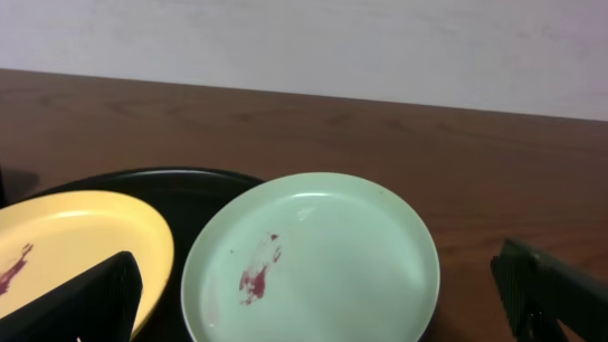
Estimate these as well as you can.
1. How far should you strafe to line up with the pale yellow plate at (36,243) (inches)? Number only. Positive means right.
-8.7
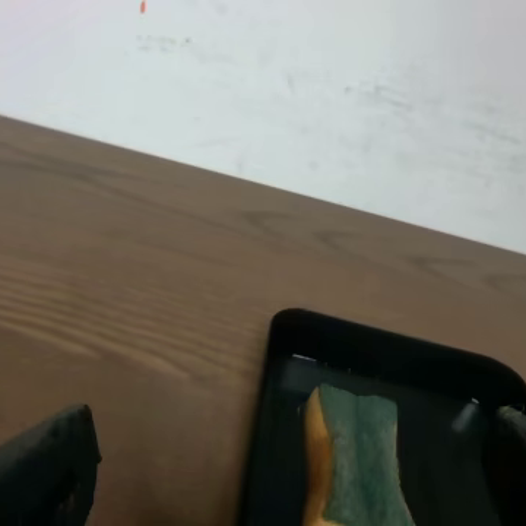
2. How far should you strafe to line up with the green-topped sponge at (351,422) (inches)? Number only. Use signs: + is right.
1.4
